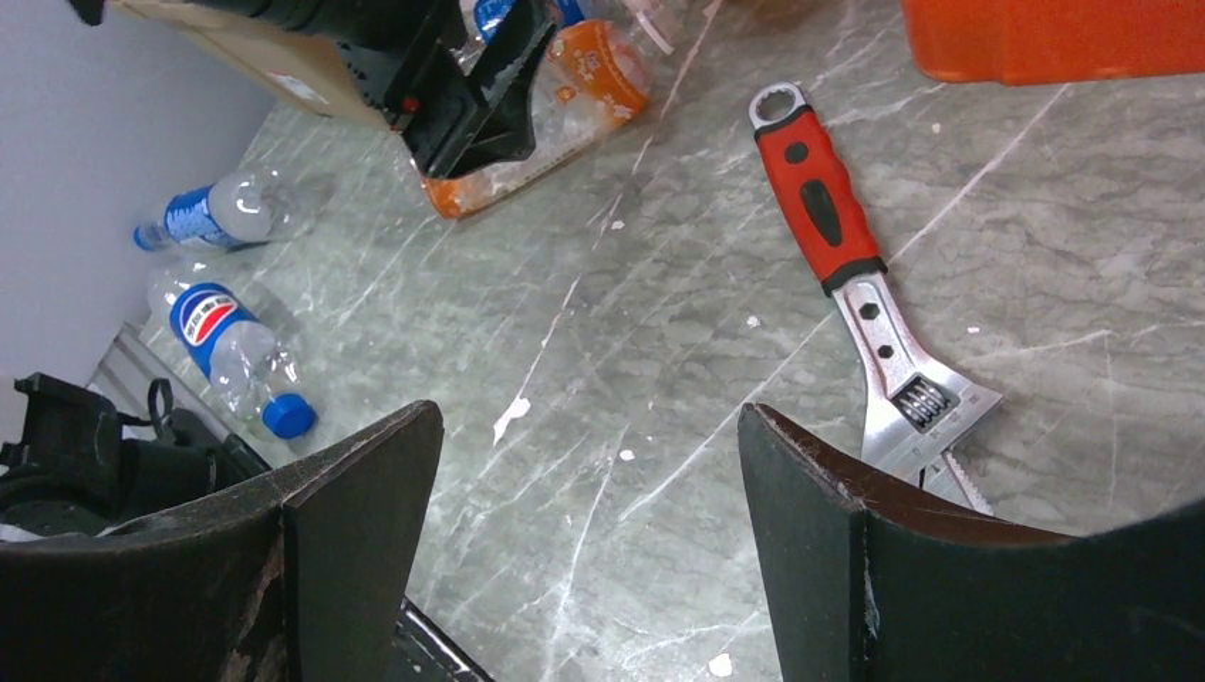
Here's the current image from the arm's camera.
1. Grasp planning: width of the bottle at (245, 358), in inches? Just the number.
2.3
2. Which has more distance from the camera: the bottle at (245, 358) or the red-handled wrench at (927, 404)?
bottle
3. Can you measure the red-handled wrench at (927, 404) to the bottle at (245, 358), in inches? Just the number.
18.0
